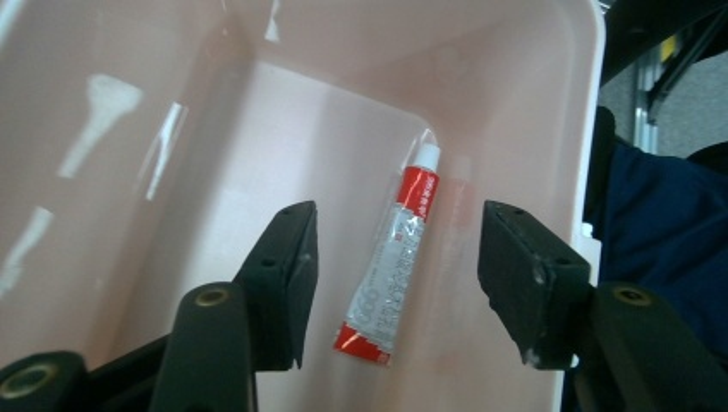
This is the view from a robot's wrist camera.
**Question:** Not the pixel distance, the real one: how far is the red-and-white tube near (394, 272) from the surface at (162, 86) in cm? No need to be exact. If something is missing from the image, reply unknown.
**Answer:** Best guess: 15 cm.

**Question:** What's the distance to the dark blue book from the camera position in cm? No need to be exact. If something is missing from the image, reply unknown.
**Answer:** unknown

